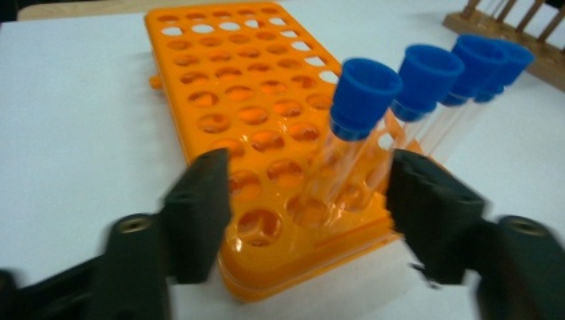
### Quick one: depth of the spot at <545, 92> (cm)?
32 centimetres

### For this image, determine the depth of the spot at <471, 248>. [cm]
7 centimetres

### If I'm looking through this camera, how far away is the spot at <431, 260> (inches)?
3 inches

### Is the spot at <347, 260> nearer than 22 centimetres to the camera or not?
yes

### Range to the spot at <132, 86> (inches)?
10 inches

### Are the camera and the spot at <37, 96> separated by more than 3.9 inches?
yes

